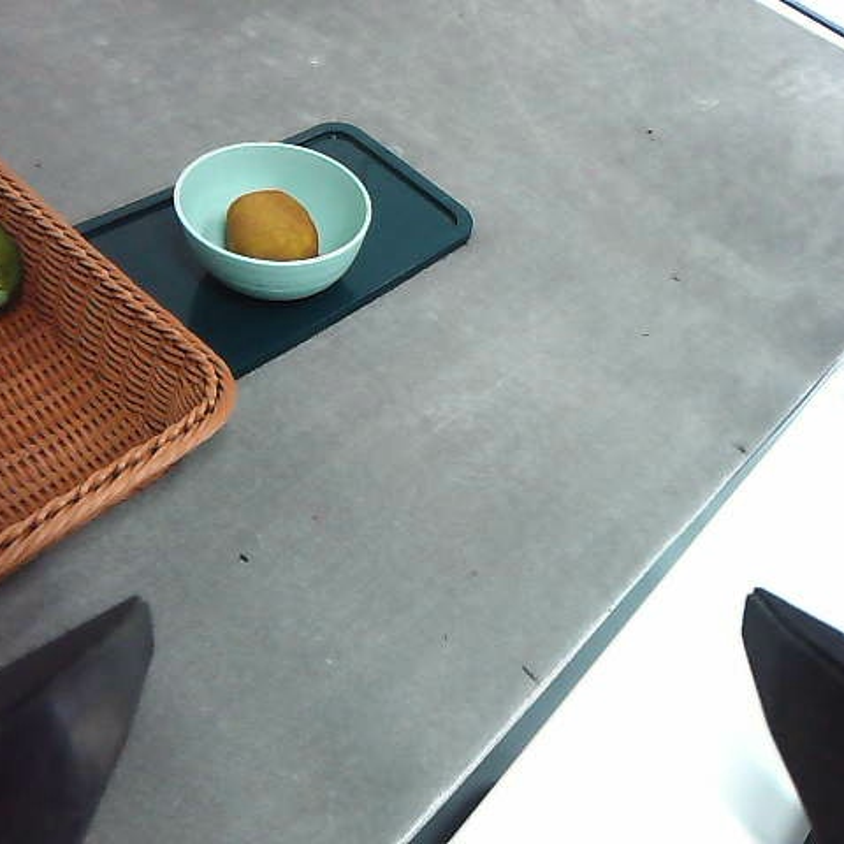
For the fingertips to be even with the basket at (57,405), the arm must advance 0.311 meters.
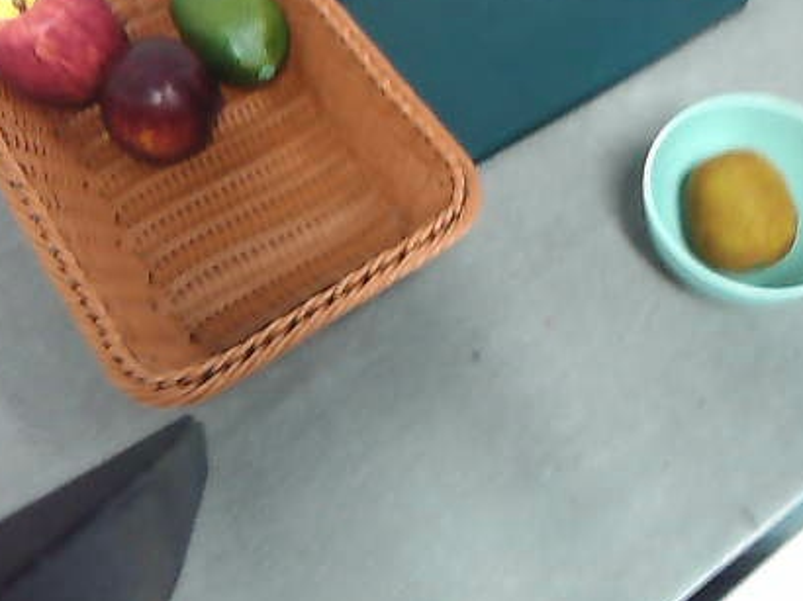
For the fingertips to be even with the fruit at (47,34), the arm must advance 0.365 meters.
